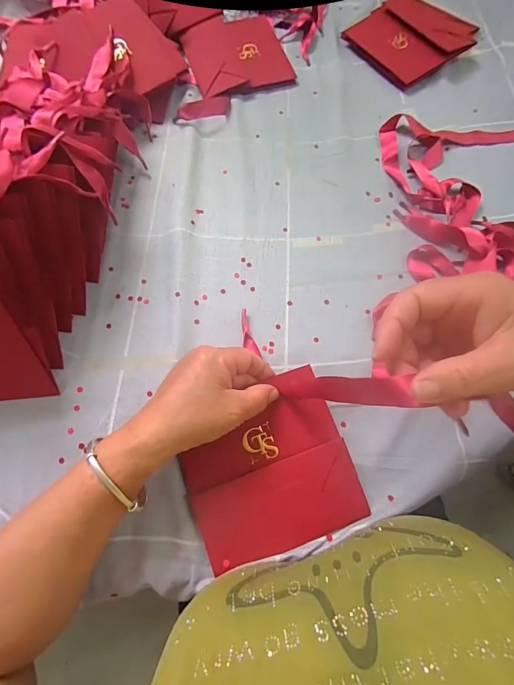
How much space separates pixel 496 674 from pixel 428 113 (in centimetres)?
59.3

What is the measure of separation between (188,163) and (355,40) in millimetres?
358

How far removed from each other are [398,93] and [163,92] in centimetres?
34.2

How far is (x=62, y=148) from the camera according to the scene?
0.300 meters

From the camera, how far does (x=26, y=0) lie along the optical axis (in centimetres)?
54.4

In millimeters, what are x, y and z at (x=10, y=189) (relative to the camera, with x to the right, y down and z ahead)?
(-196, -121, 264)

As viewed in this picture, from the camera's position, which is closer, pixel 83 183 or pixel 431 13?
pixel 83 183

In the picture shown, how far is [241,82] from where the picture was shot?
47.1 centimetres

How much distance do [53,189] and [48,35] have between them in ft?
1.064

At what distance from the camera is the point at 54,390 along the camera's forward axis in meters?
0.313

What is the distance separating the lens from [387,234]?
1.292 feet

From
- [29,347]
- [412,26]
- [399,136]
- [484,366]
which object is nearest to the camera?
[484,366]

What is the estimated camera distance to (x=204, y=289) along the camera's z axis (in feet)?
1.184

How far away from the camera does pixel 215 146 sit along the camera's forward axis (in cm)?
44.0

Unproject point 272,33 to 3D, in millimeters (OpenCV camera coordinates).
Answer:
(24, -486, 523)

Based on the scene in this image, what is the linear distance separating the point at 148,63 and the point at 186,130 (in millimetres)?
104

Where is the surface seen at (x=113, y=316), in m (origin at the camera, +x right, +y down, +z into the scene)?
(-0.151, -0.028, 0.350)

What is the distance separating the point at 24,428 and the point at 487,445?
0.433 meters

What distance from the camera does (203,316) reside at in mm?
351

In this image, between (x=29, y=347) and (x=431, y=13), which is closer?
(x=29, y=347)

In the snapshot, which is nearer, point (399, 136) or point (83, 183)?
point (83, 183)

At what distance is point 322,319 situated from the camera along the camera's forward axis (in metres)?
0.353

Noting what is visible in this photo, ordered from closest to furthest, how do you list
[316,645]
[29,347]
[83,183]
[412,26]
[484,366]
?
1. [484,366]
2. [316,645]
3. [29,347]
4. [83,183]
5. [412,26]
